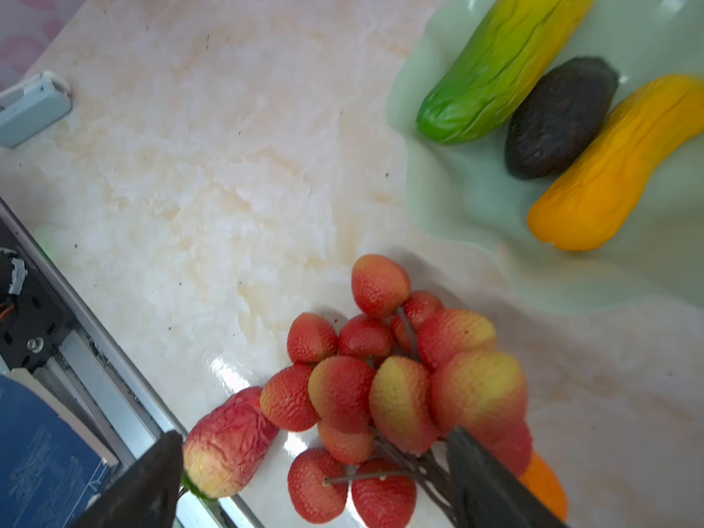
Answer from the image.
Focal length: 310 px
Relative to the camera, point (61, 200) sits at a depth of 0.303 m.
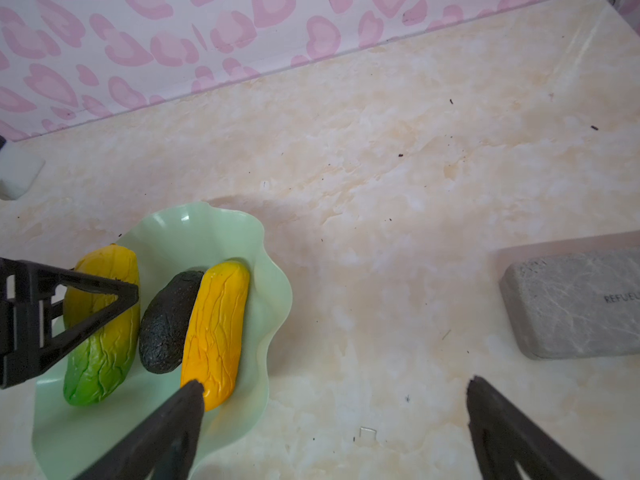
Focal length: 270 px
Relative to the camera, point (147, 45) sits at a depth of 0.452 m.
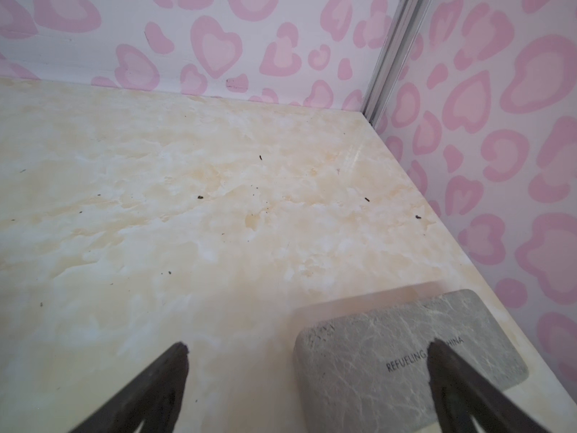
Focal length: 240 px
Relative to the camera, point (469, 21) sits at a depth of 0.310 m.
